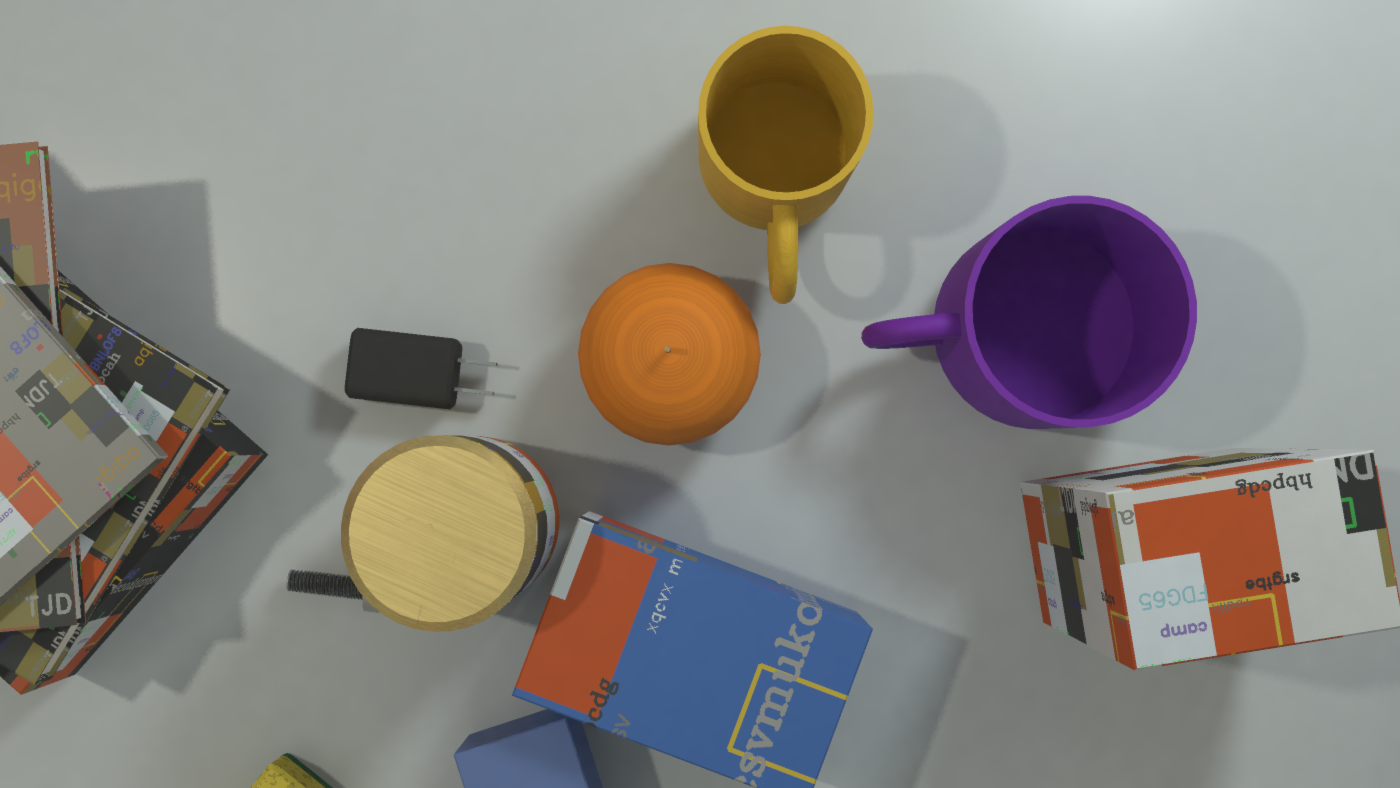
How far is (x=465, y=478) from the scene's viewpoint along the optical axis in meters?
0.623

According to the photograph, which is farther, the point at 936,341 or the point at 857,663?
the point at 936,341

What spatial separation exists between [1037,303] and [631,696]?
24.8 cm

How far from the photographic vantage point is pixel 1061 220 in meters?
0.698

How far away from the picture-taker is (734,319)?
67.6 centimetres

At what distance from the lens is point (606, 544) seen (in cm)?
66.3

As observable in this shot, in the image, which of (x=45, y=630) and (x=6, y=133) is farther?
(x=6, y=133)

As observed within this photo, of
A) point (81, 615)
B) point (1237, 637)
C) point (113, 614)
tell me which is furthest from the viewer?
point (113, 614)

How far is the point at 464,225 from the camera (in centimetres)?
73.6

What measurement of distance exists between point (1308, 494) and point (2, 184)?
19.77 inches

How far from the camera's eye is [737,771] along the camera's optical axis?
660 mm

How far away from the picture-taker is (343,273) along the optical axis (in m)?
0.735

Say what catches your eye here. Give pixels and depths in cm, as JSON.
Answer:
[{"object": "charger", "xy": [406, 368], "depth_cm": 71.0}]

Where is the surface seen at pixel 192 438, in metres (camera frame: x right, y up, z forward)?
(-0.205, -0.018, 0.670)

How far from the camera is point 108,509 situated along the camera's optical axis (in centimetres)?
65.4

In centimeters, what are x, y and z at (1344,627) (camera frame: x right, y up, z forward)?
(22.4, -8.1, 57.6)

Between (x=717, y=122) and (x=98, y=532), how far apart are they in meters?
0.311

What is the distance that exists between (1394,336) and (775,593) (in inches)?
12.01
